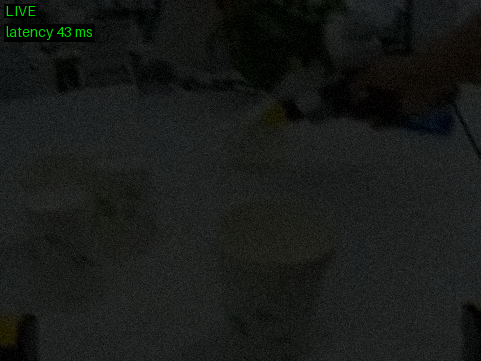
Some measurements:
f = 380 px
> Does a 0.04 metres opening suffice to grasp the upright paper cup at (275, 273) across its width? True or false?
False.
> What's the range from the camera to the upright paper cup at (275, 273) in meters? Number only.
0.187
